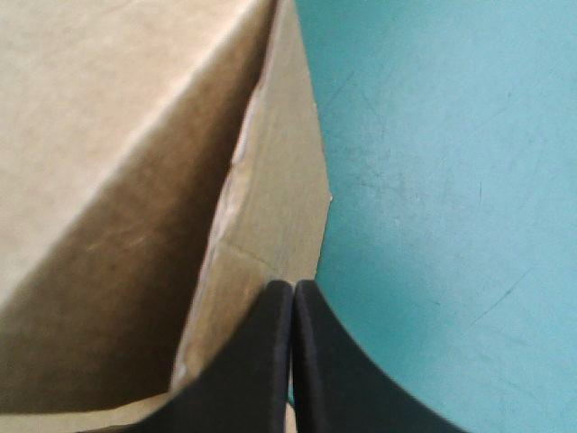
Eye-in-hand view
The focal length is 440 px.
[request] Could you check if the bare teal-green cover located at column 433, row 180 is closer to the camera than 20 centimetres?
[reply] no
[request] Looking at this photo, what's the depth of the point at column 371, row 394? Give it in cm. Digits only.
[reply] 7.0
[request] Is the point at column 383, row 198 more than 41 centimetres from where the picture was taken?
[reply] no
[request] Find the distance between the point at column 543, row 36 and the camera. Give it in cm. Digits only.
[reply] 24.5
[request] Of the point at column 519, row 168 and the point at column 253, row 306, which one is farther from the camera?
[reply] point at column 519, row 168
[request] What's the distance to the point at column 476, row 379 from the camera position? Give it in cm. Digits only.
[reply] 23.3
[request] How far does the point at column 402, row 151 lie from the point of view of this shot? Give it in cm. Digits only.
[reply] 25.4
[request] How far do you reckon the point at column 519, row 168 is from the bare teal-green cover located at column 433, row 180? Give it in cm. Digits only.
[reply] 4.5
